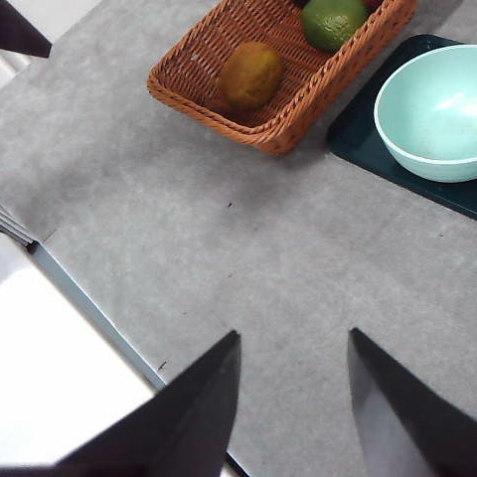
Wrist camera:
To drag the green fruit at (329, 20) away from the centre of the photo, which way should it be pulled, right or left? right
Cropping away the half of the image without the mint-teal bowl at (459, 108), which half would be kept, right or left? right
